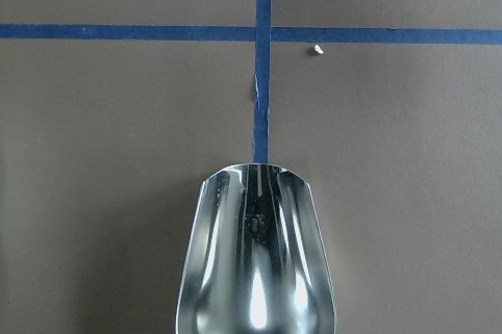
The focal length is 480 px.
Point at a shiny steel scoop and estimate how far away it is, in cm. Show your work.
Location: (255, 317)
Edge pixels: (180, 287), (331, 287)
Apparent size = 331 - 180 = 151 px
Real size ≈ 9.5 cm
Distance = focal length * real size / apparent size = 480 * 9.5 / 151 = 30.2 cm
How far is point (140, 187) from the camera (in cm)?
33.2
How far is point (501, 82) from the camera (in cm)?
33.2
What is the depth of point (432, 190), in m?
0.332
